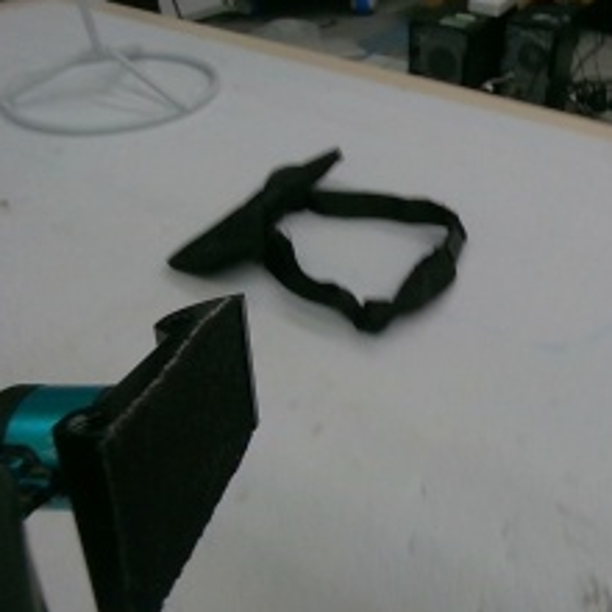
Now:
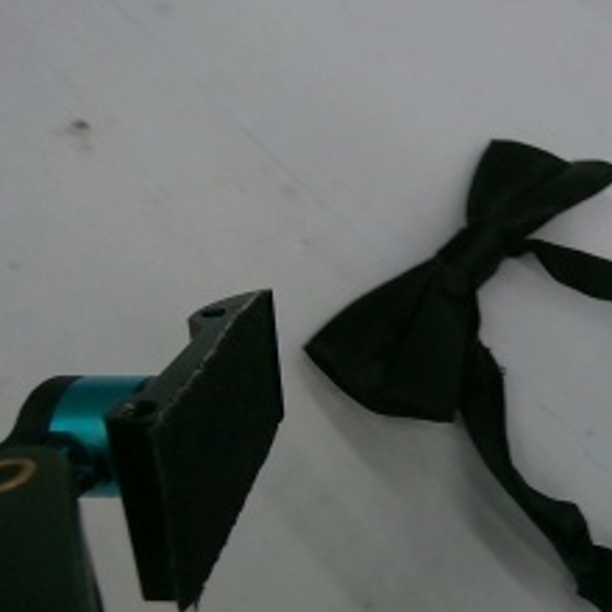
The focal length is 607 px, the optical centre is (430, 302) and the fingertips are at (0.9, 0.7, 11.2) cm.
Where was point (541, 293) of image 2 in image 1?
[317, 222]
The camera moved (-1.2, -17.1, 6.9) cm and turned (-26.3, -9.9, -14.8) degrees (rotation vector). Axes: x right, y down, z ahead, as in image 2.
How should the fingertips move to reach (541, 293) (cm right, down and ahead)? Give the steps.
Same point in image 1: (317, 222)
Lens distortion: small
Corrected for the turn = (317, 222) rotated by (26.3, 9.9, 14.8) degrees = (482, -117)
Disparity in y = -117 - 293 = -410 px
Pixels from centre = -117 - 302 = -419 px
Depth = (focal length * move down - pixels from centre * move ahead) / disparity = (607 * (-17.1) - (-419) * 6.9) / (-410) = (-10379.7 - (-2891.1)) / (-410) = -7488.6 / (-410) = 18.3 cm
Right of the camera = (x - centre x) * depth / focal length = (541 - 430) * 18.3 / 607 = 3.3 cm
Down from the camera = (y - centre y) * depth / focal length = (293 - 302) * 18.3 / 607 = -0.3 cm
From the fingertips = (right, down, depth) - fingertips = (3.3, -0.3, 18.3) - (0.9, 0.7, 11.2) = (2.4, -1.0, 7.1) cm
Would the fingertips close on that exact spot? no
